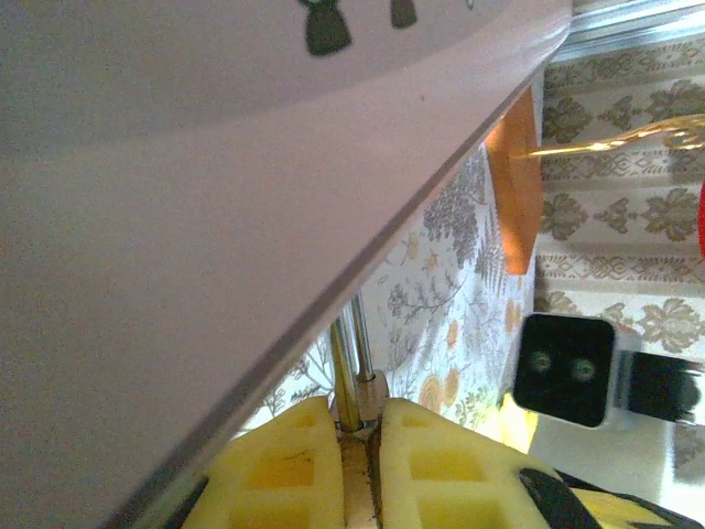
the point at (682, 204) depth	543 mm
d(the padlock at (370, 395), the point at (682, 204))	623 mm
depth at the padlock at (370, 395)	89 mm
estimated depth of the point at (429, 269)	268 mm
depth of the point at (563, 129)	627 mm
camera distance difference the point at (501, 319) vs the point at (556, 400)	260 mm
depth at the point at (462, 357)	329 mm
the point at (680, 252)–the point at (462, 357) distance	401 mm
